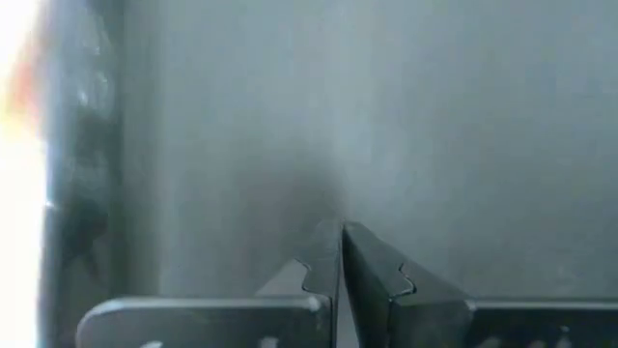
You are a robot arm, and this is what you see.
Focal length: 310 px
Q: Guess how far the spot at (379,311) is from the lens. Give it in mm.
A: 65mm
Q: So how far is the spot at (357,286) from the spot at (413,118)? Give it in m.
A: 0.083m
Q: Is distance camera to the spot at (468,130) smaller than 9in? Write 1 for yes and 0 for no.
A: 1
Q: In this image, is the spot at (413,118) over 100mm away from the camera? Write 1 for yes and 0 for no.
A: 1
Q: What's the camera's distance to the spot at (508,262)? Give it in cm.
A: 12.9cm
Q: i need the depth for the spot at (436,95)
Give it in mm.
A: 136mm
